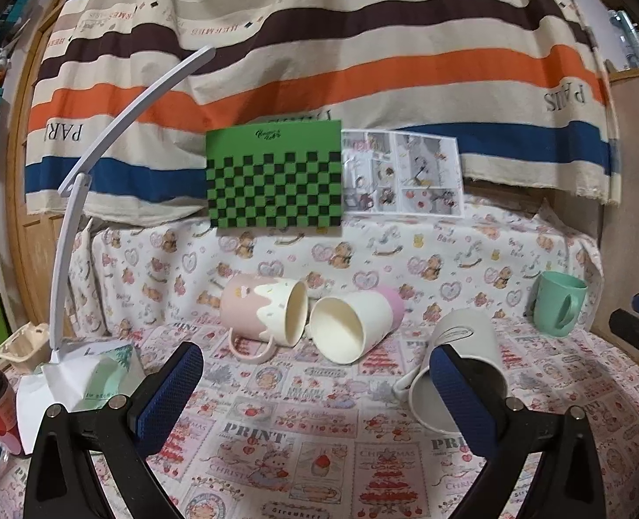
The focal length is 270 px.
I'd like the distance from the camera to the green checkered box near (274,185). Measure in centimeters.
31.8 centimeters
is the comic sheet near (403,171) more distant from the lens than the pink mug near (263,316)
yes
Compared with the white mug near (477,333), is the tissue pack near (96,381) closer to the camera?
yes
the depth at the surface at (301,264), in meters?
0.365 meters
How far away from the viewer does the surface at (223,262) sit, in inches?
14.5 inches
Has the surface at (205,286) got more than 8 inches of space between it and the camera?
yes
